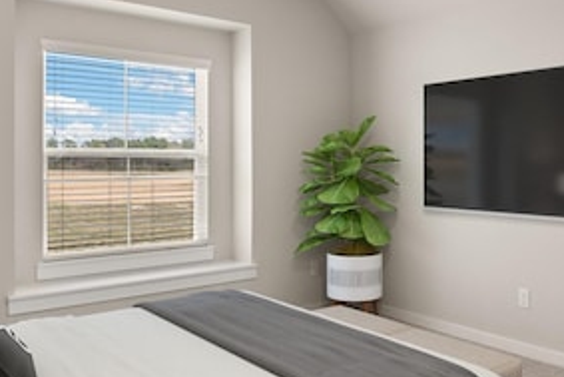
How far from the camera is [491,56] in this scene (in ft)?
13.7

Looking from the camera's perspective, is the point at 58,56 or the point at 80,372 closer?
the point at 80,372

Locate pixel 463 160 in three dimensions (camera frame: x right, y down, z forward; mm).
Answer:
(1345, -207, 4395)

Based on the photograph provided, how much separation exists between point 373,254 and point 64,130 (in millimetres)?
2428

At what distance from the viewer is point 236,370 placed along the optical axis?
215 cm

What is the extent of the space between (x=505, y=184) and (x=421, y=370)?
2406 mm

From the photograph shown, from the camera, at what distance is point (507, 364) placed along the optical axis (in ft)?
8.93

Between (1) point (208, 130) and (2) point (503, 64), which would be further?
(1) point (208, 130)

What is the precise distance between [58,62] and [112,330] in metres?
2.34

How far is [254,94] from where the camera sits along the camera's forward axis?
4820mm

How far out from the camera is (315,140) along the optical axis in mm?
5182

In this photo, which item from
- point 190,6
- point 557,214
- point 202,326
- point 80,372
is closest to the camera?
point 80,372

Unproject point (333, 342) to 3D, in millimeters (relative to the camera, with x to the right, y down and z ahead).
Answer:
(210, 591, 2383)

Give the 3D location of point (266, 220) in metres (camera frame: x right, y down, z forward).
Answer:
(-0.10, 0.25, 4.93)

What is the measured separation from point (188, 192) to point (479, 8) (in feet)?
8.52

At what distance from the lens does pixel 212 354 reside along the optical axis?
234 cm

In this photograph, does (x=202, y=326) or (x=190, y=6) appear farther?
(x=190, y=6)

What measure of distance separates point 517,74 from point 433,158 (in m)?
0.96

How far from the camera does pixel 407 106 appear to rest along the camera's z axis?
4.85 m

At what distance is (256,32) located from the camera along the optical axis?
4.79m

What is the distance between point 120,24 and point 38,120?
0.87 meters

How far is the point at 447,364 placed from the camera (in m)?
2.13

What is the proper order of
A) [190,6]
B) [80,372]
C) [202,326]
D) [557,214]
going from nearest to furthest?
[80,372], [202,326], [557,214], [190,6]
